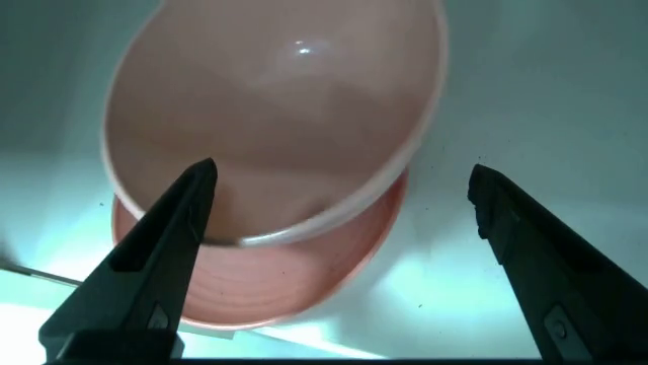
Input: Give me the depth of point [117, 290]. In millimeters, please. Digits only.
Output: 68
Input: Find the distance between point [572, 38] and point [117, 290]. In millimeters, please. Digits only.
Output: 244
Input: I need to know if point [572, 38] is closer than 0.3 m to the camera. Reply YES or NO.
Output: YES
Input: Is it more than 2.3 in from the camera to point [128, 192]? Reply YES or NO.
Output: YES
